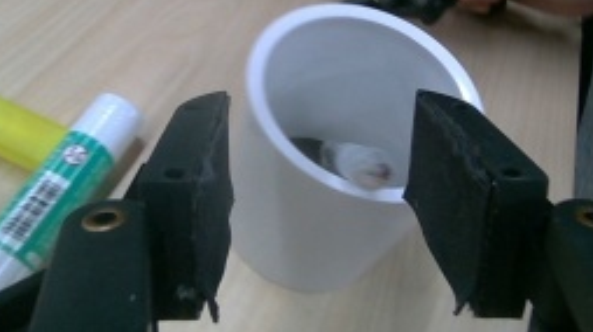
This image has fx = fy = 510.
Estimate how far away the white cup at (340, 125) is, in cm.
21.6
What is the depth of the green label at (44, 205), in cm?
20.0
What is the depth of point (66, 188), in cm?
20.9
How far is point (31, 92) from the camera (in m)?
0.260
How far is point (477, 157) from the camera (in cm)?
7.9
